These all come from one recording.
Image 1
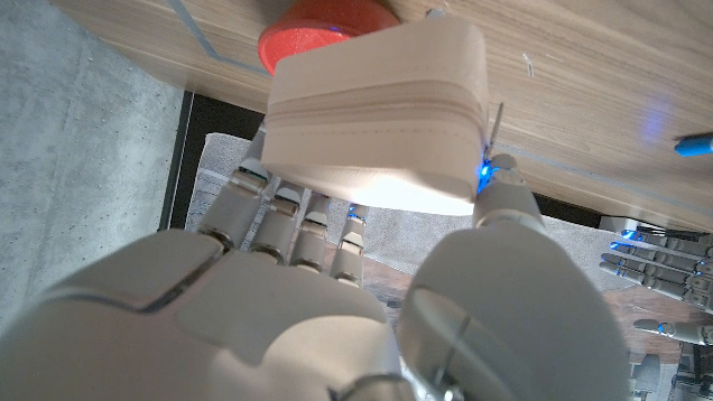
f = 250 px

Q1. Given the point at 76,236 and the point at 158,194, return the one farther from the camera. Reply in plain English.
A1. Looks like the point at 158,194.

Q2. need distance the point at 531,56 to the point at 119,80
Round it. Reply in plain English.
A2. Around 28 inches.

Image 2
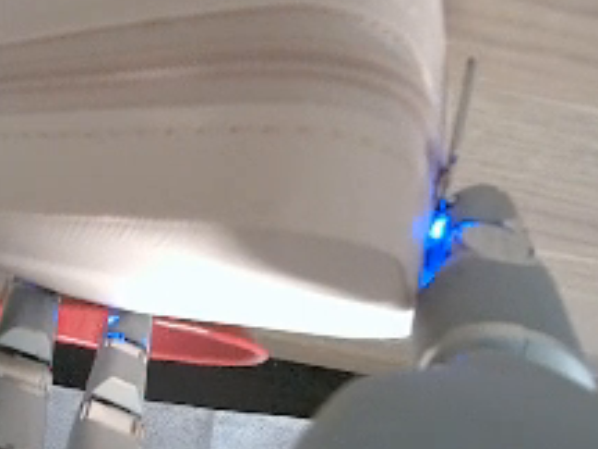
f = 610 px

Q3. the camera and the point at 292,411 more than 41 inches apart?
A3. no

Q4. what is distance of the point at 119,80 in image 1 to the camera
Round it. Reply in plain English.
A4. It's about 20 inches away.

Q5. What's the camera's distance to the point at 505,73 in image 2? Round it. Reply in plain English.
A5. Roughly 7 inches from the viewpoint.

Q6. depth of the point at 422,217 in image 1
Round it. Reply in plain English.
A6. It's about 26 inches away.

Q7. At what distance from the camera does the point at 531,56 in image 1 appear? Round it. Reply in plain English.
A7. Around 9 inches.

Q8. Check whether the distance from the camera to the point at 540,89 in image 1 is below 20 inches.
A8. yes

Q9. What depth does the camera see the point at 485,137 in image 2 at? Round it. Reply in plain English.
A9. About 9 inches from the camera.

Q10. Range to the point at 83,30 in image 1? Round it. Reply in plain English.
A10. It's about 16 inches away.

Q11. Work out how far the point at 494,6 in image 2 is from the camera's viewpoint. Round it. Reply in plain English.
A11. 6 inches.

